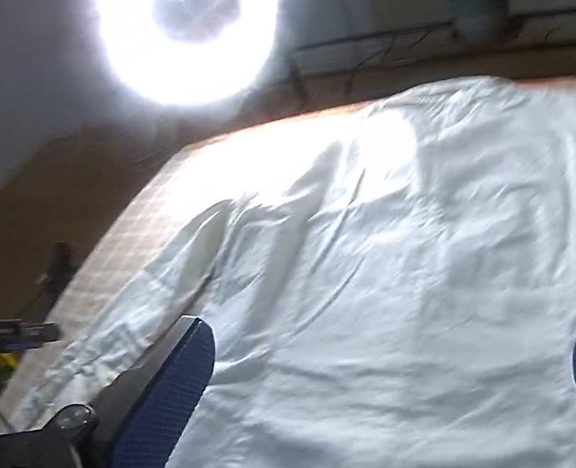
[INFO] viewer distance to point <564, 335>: 10.7 inches
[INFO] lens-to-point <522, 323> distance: 12.0 inches
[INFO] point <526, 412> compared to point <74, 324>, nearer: Point <526, 412>
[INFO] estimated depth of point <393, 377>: 12.8 inches
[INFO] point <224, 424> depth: 13.9 inches
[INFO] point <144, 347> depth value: 18.4 inches
